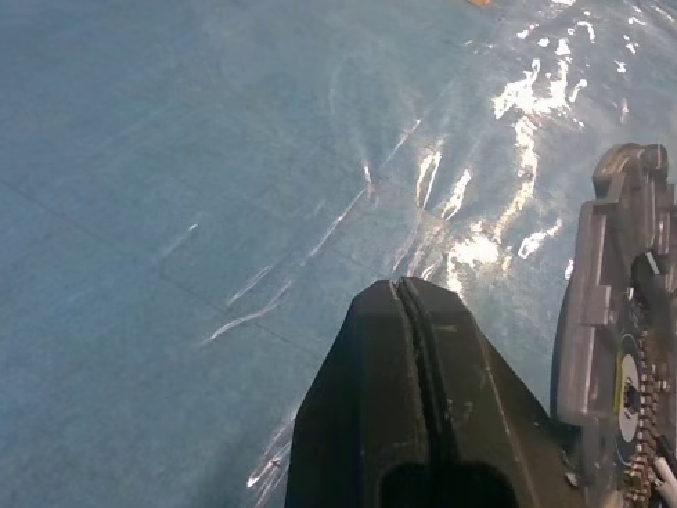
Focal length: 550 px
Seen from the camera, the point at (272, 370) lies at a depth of 15.9 centimetres.
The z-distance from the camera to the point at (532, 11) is 42.3 centimetres.
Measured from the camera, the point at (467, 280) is 20.4 centimetres away.
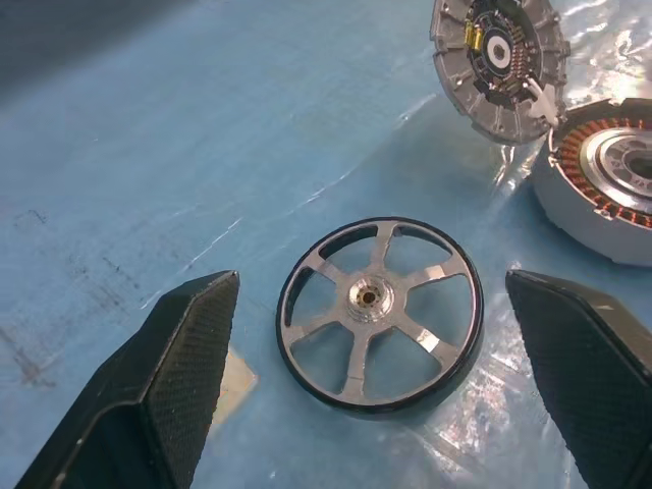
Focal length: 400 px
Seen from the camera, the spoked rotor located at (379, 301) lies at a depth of 15.9 centimetres.
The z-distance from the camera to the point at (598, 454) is 6.9 centimetres.
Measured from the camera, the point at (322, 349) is 17.5 centimetres away.
